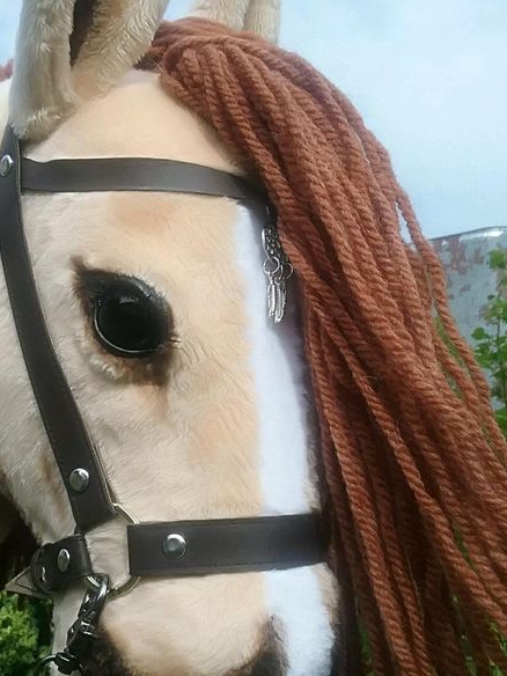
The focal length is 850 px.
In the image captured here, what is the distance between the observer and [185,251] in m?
0.78

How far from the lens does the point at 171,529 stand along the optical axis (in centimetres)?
69

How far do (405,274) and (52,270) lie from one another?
0.33 m

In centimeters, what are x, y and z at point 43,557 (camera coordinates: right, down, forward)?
(-19, 20, 77)

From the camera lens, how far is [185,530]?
27.1 inches

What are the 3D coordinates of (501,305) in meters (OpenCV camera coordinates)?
(0.74, -0.10, 2.62)

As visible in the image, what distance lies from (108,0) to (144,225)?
0.27 metres

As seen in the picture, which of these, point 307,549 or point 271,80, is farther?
point 271,80

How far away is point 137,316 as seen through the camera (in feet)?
2.46

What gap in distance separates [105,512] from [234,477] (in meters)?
0.12

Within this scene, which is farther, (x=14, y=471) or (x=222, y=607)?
(x=14, y=471)

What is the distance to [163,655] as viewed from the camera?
66 centimetres

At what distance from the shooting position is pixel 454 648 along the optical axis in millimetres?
735

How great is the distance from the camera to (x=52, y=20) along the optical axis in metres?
0.81

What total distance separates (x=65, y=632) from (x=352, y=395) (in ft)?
1.08

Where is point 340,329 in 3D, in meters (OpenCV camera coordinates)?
(0.08, -0.01, 0.77)

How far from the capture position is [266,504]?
696 millimetres

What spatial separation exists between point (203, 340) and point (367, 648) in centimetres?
31

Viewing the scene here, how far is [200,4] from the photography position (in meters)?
1.08

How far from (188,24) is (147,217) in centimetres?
29
